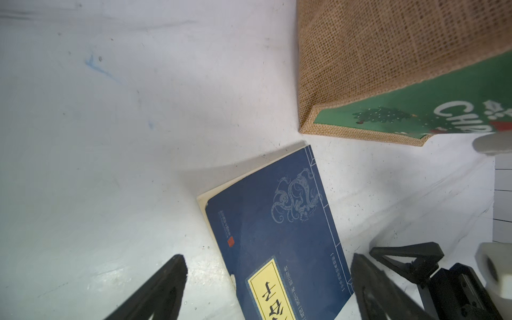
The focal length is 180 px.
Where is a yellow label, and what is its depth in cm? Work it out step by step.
Pixel: (265, 283)
Edge pixels: (255, 300), (284, 289)
Apparent size = √((284 - 255)² + (300 - 289)²) = 31 px
Actual size ≈ 3.0 cm
Depth = focal length · actual size / apparent size = 180 · 3.0 / 31 = 17.4 cm
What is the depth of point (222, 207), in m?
0.147
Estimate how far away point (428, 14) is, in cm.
10.1
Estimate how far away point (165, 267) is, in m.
0.081
